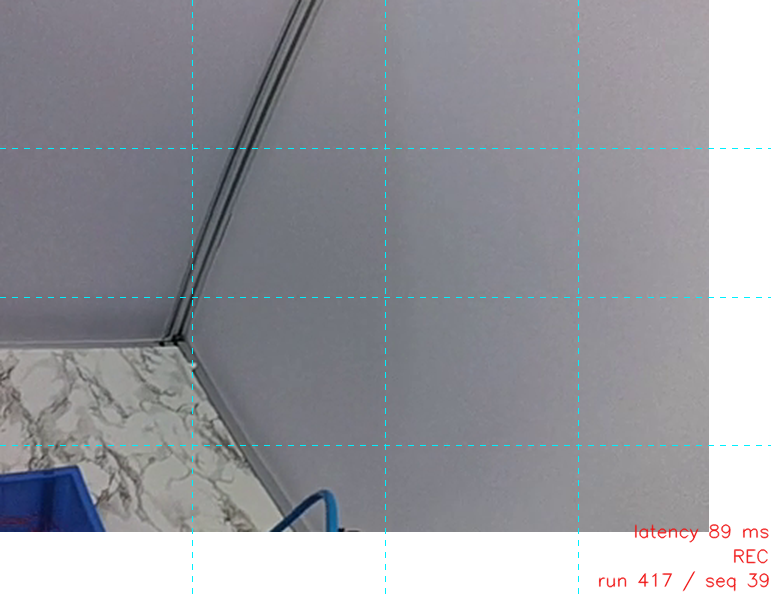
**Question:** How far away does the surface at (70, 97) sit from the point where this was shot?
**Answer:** Looks like 65.7 cm.

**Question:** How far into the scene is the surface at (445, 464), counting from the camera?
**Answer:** Approximately 57.0 cm.

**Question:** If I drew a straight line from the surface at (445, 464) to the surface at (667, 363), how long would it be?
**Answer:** Straight line: 27.1 cm.

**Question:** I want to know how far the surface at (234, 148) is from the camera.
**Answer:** Approximately 87.8 cm.

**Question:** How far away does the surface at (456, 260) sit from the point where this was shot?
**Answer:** The camera is 58.5 cm from the surface at (456, 260).

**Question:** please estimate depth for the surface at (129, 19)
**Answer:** About 64.9 cm.

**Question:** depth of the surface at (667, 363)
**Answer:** Estimated at 41.6 cm.

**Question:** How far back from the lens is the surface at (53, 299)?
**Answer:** 80.7 cm from the camera.

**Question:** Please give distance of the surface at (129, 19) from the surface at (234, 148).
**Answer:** Somewhere around 29.2 cm.

